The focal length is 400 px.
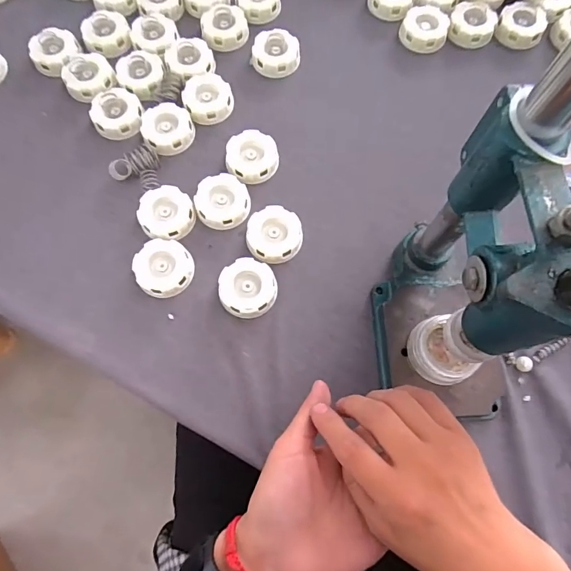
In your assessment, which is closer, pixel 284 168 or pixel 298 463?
pixel 298 463

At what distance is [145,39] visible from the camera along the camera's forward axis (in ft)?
1.76

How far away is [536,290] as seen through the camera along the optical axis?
0.680 ft

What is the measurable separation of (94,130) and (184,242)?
19.6 centimetres

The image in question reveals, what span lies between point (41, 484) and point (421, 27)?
1.25 metres

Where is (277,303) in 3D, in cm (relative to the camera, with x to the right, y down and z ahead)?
(-0.8, 2.0, 43.8)

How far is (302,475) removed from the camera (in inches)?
9.98

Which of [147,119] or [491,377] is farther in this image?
[147,119]

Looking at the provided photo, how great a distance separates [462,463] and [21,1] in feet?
2.58

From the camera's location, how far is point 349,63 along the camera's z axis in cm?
54.8

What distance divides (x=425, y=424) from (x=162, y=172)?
1.308ft

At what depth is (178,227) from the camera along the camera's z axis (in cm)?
45.8

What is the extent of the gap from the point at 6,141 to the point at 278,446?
0.51 meters

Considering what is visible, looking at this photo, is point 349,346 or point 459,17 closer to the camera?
point 349,346

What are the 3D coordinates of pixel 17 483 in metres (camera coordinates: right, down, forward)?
(-0.666, 0.491, 1.002)

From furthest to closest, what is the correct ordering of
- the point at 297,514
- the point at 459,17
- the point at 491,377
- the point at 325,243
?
the point at 459,17 > the point at 325,243 > the point at 491,377 > the point at 297,514

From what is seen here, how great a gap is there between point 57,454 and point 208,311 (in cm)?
87.9

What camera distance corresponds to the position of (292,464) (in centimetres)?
25.4

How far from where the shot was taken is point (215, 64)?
0.54 meters

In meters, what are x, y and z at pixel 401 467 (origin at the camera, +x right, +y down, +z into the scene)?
(0.065, 0.102, 0.225)

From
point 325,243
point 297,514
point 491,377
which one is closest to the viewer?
point 297,514

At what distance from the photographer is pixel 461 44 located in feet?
1.80

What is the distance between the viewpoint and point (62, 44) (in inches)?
20.84
